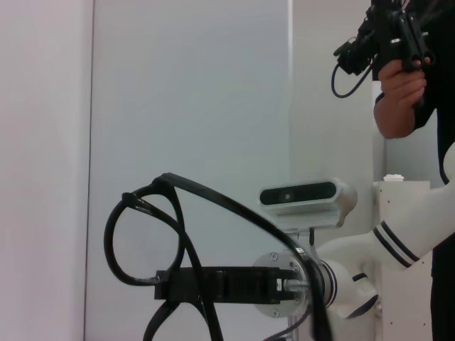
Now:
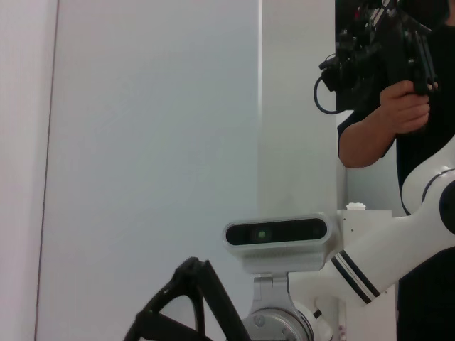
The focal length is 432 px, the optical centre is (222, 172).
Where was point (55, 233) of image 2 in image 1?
[100, 200]
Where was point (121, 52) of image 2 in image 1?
[157, 27]
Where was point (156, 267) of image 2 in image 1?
[193, 232]
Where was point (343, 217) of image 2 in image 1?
[379, 189]
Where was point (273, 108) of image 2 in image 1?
[308, 78]
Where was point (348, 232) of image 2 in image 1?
[385, 203]
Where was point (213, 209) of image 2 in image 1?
[246, 178]
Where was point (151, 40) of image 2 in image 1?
[184, 14]
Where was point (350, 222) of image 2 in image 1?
[387, 193]
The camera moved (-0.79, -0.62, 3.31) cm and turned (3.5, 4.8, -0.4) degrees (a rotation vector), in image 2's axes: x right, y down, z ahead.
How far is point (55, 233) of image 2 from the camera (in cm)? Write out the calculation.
Match in image 1: (100, 200)
Lens distortion: small
With the camera's turn undone = (100, 200) rotated by (-3.5, -4.8, 0.4) degrees = (59, 227)
Shift in y = 227 - 233 = -6 px, too small to triangulate
Estimated depth ≈ 80.6 cm
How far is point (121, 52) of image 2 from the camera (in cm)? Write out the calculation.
Match in image 1: (157, 27)
Lens distortion: small
With the camera's turn undone = (157, 27) rotated by (-3.5, -4.8, 0.4) degrees = (122, 53)
Shift in x = 122 - 121 = 1 px, too small to triangulate
Estimated depth ≈ 86.5 cm
